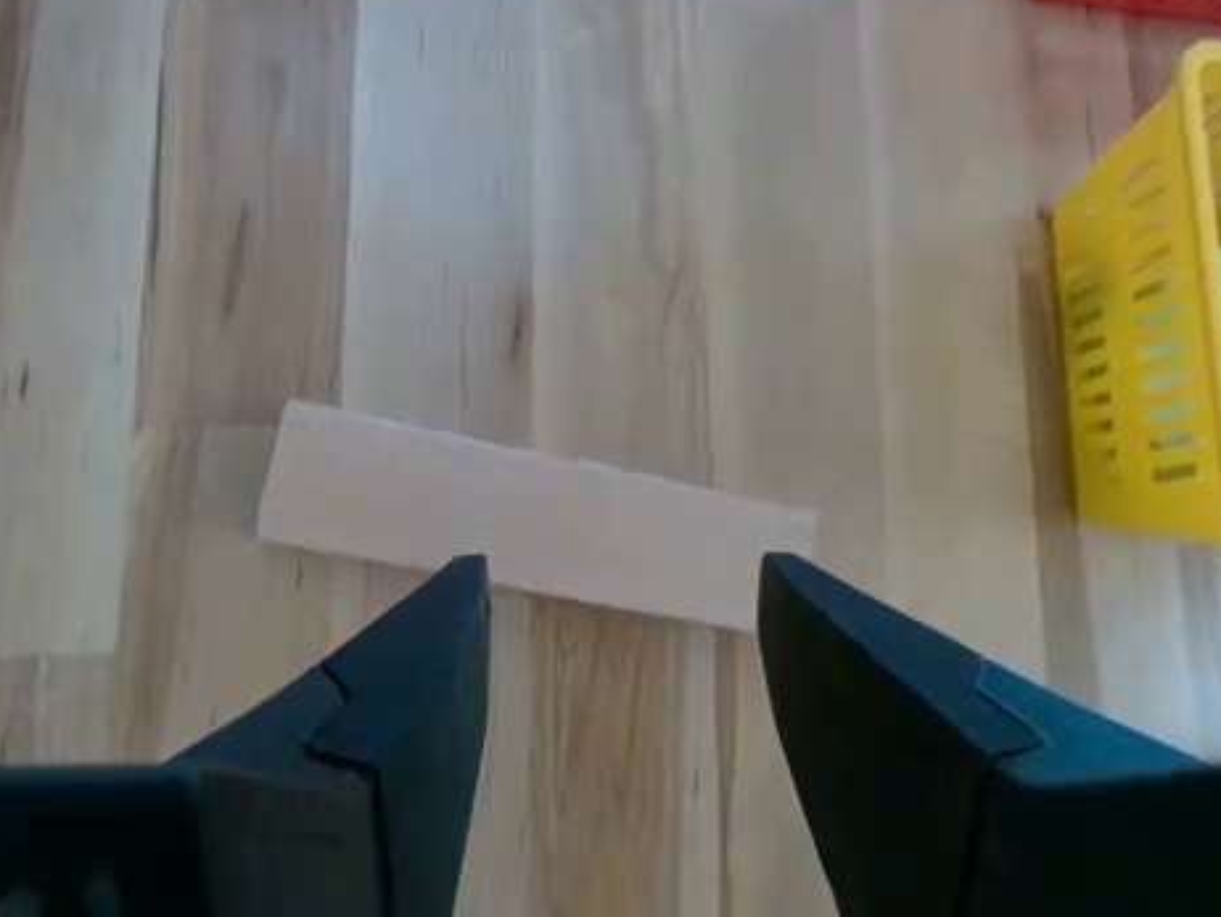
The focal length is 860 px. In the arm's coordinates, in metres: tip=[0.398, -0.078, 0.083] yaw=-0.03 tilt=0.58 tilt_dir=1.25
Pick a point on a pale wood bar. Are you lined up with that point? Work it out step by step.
Pale wood bar: at (532, 540)
Spot straight below the gripper: (527, 599)
Error right in the image ≈ 0.001 m
Error up in the image ≈ 0.013 m
Image right, in the arm's axes = (cos(yaw), sin(yaw)) = (cos(-0.03), sin(-0.03)) = (1.000, -0.030)
Image up, in the arm's axes = (-sin(yaw), cos(yaw)) = (0.030, 1.000)
Move = error right × image right + error up × image up = 0.001 × (1.000, -0.030) + 0.013 × (0.030, 1.000) = (0.001, 0.013) m
New position = tip + move = (0.398, -0.078) + (0.001, 0.013) = (0.399, -0.065) m
Length of the move = √(0.001² + 0.013²) = 0.013 m
Lined up (within 0.02 m)? 0.013 < 0.02, so yes
